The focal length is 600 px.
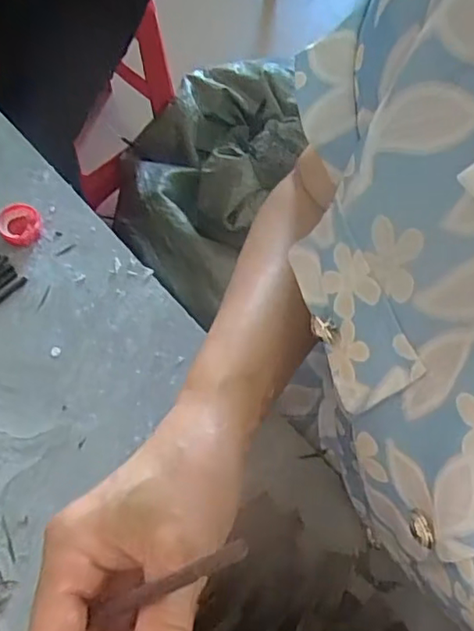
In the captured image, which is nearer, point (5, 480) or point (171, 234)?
point (5, 480)

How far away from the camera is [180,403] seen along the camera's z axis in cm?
28.8

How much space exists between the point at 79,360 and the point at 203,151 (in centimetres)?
78.9

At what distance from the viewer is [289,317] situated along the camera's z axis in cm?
34.7

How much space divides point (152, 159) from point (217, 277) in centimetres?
30.8

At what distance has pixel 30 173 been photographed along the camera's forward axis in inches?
20.41

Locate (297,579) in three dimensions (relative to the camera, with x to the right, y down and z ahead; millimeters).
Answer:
(38, 162, 377)

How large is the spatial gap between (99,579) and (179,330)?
238mm

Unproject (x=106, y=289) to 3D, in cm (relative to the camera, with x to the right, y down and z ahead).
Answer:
(-10.2, -2.0, 47.4)

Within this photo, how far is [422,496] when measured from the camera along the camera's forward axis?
0.874ft

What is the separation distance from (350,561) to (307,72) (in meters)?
0.302

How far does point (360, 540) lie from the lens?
405 millimetres

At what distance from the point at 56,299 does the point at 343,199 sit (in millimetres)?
273

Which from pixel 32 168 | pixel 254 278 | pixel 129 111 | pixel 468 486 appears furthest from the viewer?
pixel 129 111

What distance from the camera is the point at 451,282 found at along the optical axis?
23.2cm

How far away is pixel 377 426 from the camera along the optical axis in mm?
274

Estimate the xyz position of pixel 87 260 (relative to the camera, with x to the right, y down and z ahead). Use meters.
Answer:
(-0.120, -0.045, 0.484)

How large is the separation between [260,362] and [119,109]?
3.933 ft

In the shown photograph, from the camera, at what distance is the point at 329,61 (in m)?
0.311

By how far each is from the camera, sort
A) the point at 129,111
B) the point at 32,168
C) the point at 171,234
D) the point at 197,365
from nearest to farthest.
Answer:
the point at 197,365, the point at 32,168, the point at 171,234, the point at 129,111

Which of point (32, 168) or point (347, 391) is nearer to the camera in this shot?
point (347, 391)

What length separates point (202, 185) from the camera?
110.1cm

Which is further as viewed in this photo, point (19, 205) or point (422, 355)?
point (19, 205)
